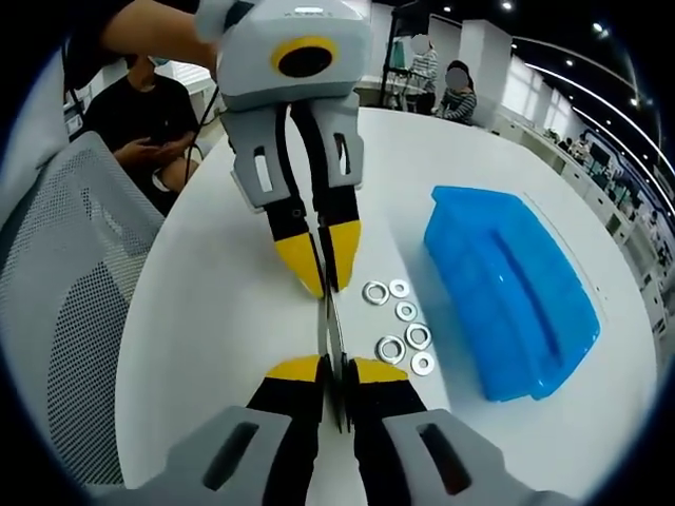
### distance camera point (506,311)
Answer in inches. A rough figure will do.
4in

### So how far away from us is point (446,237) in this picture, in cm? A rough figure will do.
15cm

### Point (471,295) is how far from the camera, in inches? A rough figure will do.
5in

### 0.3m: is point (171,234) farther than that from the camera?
no

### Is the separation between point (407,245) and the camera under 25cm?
yes

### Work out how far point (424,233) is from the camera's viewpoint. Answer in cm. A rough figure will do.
20cm

